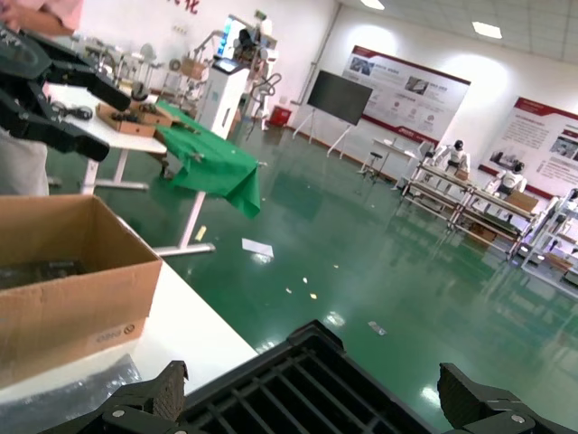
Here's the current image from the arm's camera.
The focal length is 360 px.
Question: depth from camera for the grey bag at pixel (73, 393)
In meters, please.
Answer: Along the camera's viewing axis, the grey bag at pixel (73, 393) is 0.50 m out.

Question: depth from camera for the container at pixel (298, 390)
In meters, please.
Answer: Along the camera's viewing axis, the container at pixel (298, 390) is 0.52 m out.

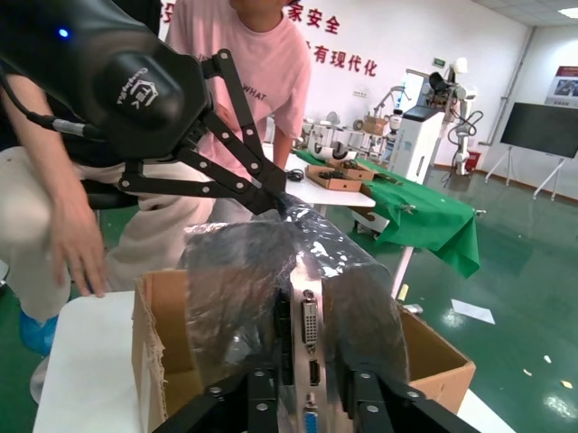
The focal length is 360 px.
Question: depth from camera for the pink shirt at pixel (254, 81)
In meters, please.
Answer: Along the camera's viewing axis, the pink shirt at pixel (254, 81) is 1.02 m out.

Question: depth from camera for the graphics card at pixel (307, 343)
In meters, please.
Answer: Along the camera's viewing axis, the graphics card at pixel (307, 343) is 0.15 m out.

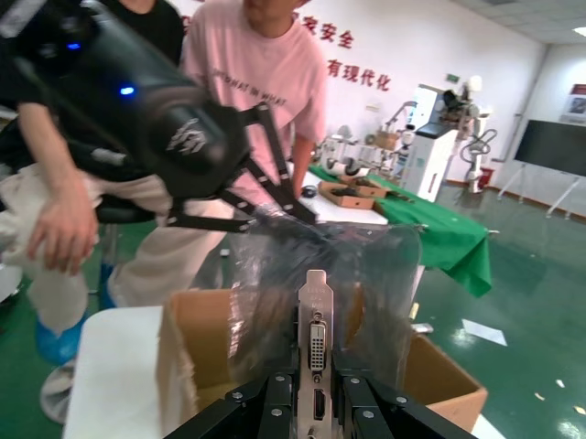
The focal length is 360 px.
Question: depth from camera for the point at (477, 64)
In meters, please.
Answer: Along the camera's viewing axis, the point at (477, 64) is 6.97 m out.

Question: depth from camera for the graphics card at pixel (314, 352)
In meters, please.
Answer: Along the camera's viewing axis, the graphics card at pixel (314, 352) is 0.15 m out.

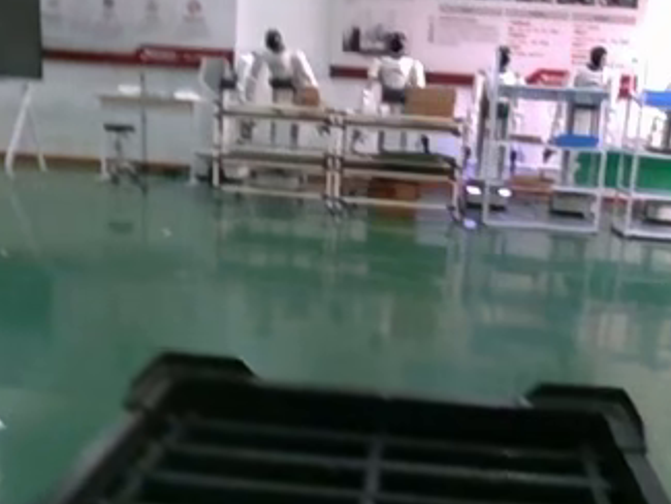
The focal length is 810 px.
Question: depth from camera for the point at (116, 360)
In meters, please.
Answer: Along the camera's viewing axis, the point at (116, 360) is 3.12 m out.

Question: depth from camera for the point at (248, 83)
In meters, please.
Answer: Along the camera's viewing axis, the point at (248, 83) is 6.09 m out.

